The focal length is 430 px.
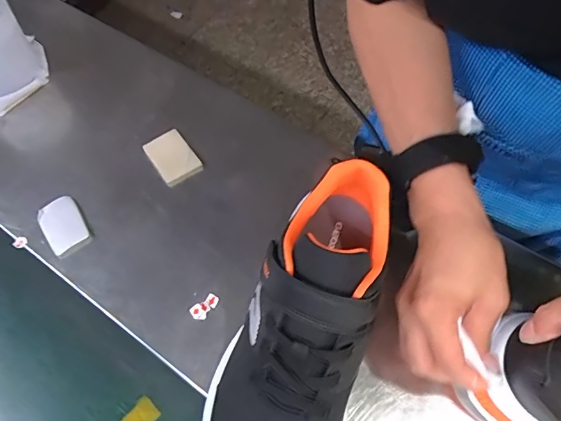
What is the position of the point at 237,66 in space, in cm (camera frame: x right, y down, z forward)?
(-14.8, -49.0, 147.6)

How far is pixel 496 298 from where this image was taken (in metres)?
0.282

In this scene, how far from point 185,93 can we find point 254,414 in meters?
0.350

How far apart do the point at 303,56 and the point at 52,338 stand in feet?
4.077

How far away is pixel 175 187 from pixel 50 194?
124 mm

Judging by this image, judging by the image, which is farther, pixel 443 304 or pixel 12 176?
pixel 12 176

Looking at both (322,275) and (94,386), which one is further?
(94,386)

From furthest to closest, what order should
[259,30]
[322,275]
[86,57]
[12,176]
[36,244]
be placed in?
[259,30] > [86,57] > [12,176] > [36,244] > [322,275]

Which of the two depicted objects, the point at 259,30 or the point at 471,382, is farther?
the point at 259,30

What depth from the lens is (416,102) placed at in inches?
12.44

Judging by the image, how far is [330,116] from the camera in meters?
1.349

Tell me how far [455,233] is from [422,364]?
0.092 m

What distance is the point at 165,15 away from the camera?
5.182 feet

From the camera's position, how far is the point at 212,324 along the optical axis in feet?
1.184

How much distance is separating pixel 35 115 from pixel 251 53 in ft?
3.714

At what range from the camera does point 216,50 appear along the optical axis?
5.020 ft

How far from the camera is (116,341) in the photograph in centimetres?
37.7

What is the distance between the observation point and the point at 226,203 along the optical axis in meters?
0.414

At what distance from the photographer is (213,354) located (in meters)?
0.349

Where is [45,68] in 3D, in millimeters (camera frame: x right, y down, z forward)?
(-274, -165, 494)

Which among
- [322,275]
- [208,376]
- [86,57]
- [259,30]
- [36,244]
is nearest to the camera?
[322,275]

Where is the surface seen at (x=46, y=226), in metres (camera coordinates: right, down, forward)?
(-0.221, 0.015, 0.396)

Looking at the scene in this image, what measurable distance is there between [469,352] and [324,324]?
10.0cm
